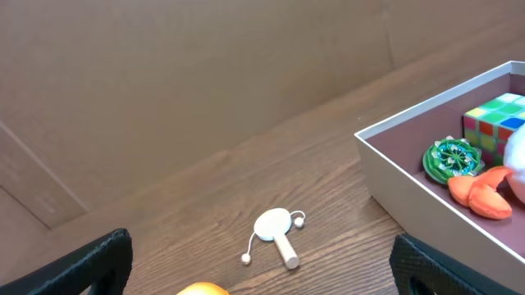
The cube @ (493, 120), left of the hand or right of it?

Right.

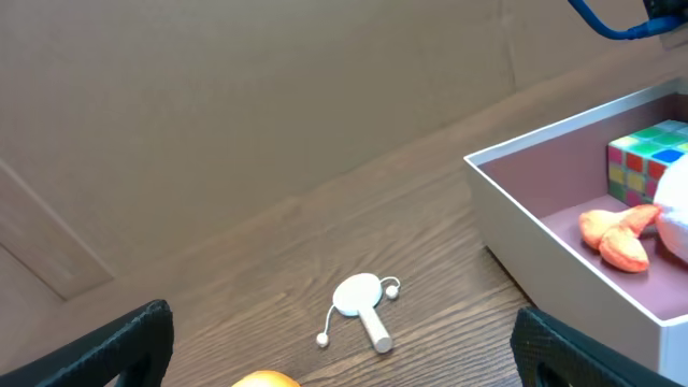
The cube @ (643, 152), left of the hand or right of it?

Right.

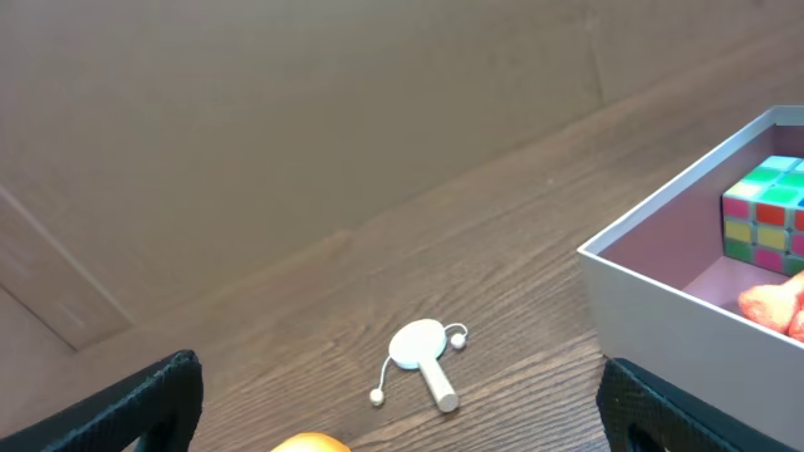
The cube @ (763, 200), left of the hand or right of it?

Right.

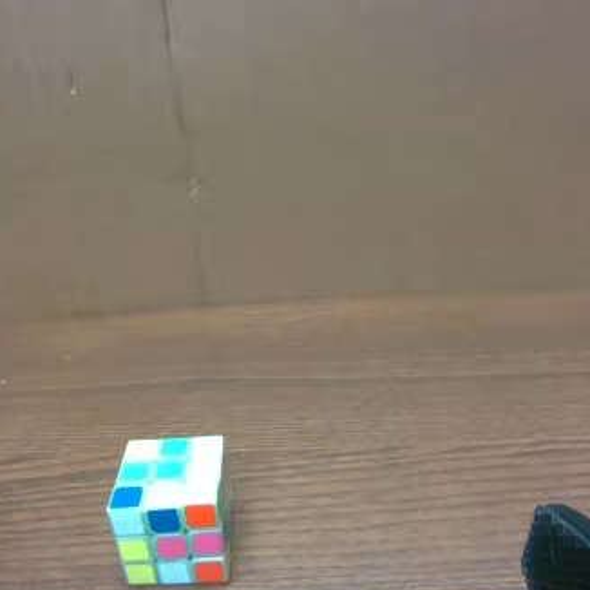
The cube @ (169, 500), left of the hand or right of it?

Left.

